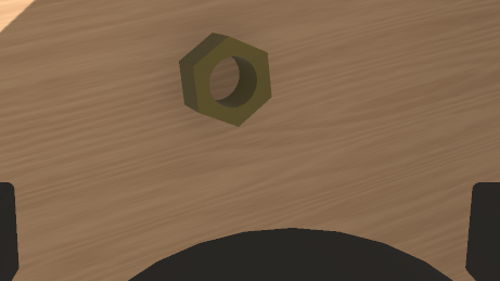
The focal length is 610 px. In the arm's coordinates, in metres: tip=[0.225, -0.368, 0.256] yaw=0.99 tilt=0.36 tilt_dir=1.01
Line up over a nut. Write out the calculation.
Nut: pixel (245, 89)
Spot straight below the gripper: (95, 96)
Gap right in the picture ≈ 0.072 m
Gap up in the picture ≈ 0.001 m
Picture right, in the arm's axes = (cos(yaw), sin(yaw)) = (cos(0.99), sin(0.99)) = (0.549, 0.836)
Picture up, in the arm's axes = (-sin(yaw), cos(yaw)) = (-0.836, 0.549)
Move = gap right * picture right + gap up * picture up = 0.072 * (0.549, 0.836) + 0.001 * (-0.836, 0.549) = (0.039, 0.061) m
Goal = tip + move = (0.225, -0.368) + (0.039, 0.061) = (0.264, -0.307) m
Length of the move = sqrt(0.039^2 + 0.061^2) = 0.072 m
Already lined up (within 0.02 m)? 0.072 >= 0.02, so no
